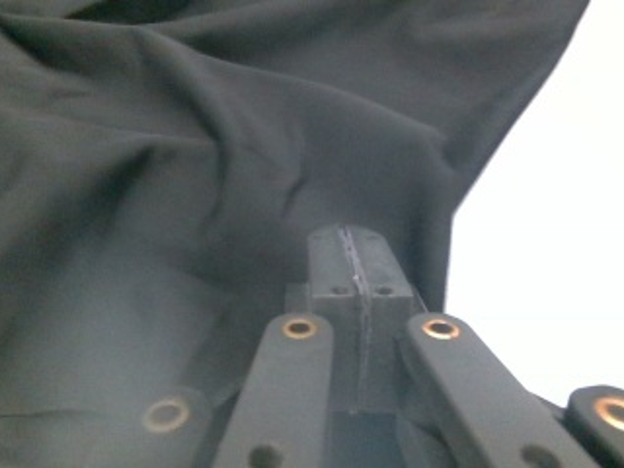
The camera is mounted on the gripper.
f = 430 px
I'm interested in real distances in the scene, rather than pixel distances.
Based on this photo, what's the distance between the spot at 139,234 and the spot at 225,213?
The actual distance between the spot at 139,234 and the spot at 225,213 is close to 3.2 cm.
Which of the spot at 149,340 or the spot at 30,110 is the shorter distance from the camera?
Comparing how far the spot at 149,340 and the spot at 30,110 are from the camera, the nearer is the spot at 149,340.
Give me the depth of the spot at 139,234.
Measured from the camera, the spot at 139,234 is 13.9 cm away.
